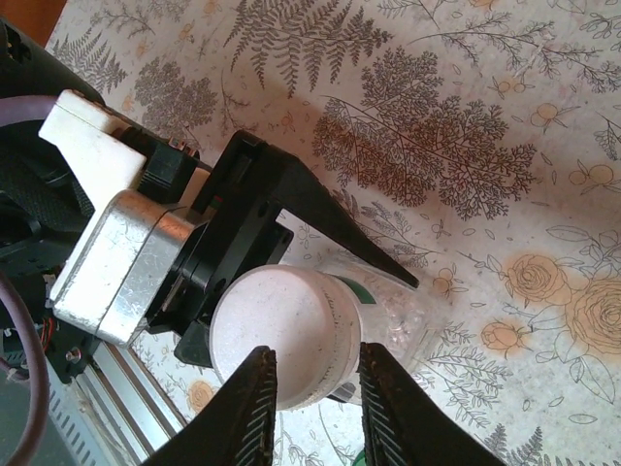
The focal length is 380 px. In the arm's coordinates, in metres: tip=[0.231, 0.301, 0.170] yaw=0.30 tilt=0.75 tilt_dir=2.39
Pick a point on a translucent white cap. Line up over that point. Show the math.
Translucent white cap: pixel (296, 311)
Going straight down, the gripper lands at: (336, 356)
Error right in the image ≈ -0.011 m
Error up in the image ≈ 0.013 m
Image right, in the arm's axes = (cos(yaw), sin(yaw)) = (cos(0.30), sin(0.30)) = (0.955, 0.296)
Image up, in the arm's axes = (-sin(yaw), cos(yaw)) = (-0.296, 0.955)
Move = error right × image right + error up × image up = -0.011 × (0.955, 0.296) + 0.013 × (-0.296, 0.955) = (-0.014, 0.009) m
Target = tip + move = (0.231, 0.301) + (-0.014, 0.009) = (0.217, 0.310) m
Distance to move = √((-0.014)² + 0.009²) = 0.017 m
Already lined up (within 0.02 m)? 0.017 < 0.02, so yes
